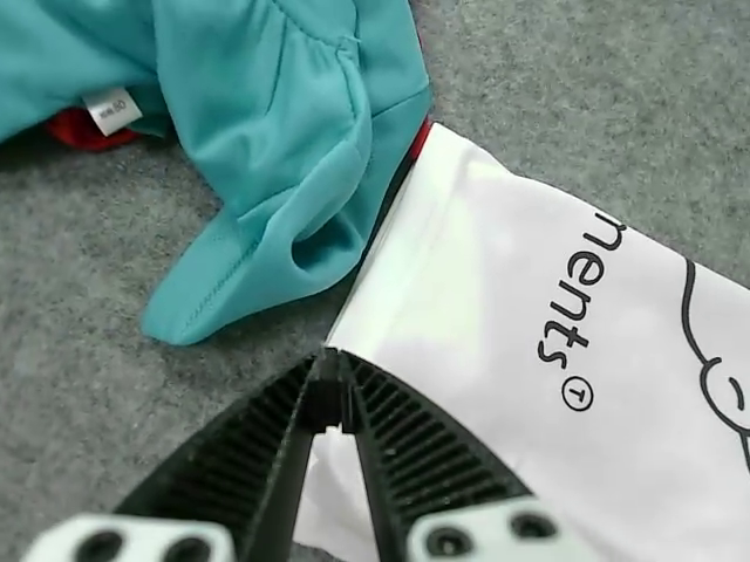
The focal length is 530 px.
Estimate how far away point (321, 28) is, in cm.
17.2
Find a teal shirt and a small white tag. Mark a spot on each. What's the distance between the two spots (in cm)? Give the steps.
Teal shirt: pixel (295, 102), depth ~ 15.9 cm
Small white tag: pixel (113, 110), depth ~ 16.6 cm
Gap in the image plane ~ 5.7 cm
Depth gap = 16.6 - 15.9 = 0.7 cm
Straight-line distance = sqrt(gap in the image plane**2 + depth gap**2) = sqrt(5.7**2 + 0.7**2) = 5.7 cm
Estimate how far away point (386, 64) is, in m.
0.181
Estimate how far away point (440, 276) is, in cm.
18.5
